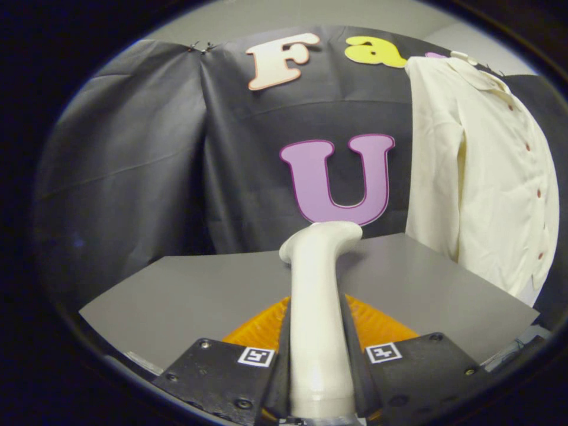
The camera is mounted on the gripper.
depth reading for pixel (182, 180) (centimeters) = 46.1
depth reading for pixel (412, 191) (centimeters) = 23.9
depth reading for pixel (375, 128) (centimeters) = 46.5
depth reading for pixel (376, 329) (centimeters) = 7.9
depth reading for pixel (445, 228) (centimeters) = 18.5
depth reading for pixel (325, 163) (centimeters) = 52.5
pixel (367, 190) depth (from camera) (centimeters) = 48.9
